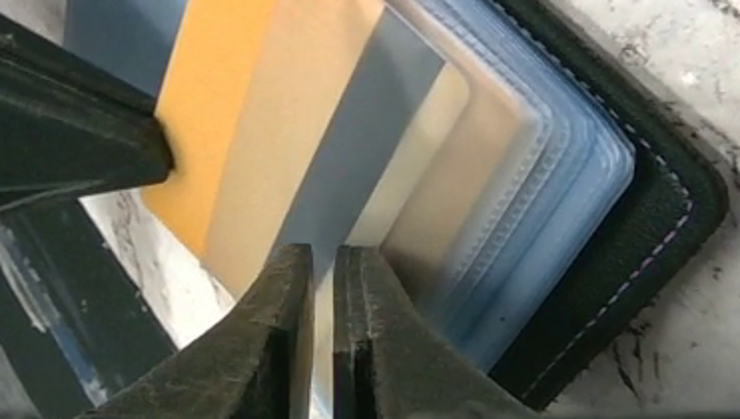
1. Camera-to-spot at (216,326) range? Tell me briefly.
Its depth is about 10.5 cm.
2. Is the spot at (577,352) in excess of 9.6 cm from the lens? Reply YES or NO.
YES
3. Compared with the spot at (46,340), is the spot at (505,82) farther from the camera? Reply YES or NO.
NO
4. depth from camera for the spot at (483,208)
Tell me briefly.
I'd say 13.1 cm.
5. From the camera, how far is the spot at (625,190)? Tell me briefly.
Approximately 11.6 cm.
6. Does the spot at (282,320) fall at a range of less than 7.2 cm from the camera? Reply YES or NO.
NO
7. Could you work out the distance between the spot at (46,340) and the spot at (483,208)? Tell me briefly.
About 24.0 cm apart.
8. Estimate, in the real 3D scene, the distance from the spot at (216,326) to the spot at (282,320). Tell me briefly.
Roughly 0.8 cm.
